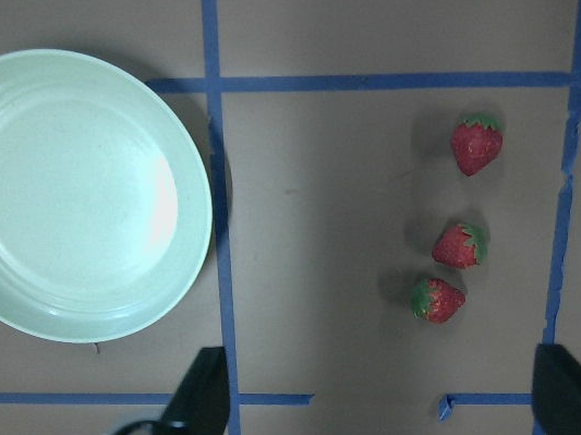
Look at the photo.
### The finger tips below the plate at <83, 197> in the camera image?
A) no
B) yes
B

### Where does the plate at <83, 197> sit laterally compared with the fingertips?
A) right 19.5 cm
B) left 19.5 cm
B

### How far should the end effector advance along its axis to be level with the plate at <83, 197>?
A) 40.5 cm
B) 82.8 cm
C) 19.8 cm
C

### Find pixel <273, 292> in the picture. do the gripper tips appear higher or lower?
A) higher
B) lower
B

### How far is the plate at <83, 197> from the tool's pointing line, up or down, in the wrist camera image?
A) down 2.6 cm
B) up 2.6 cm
B

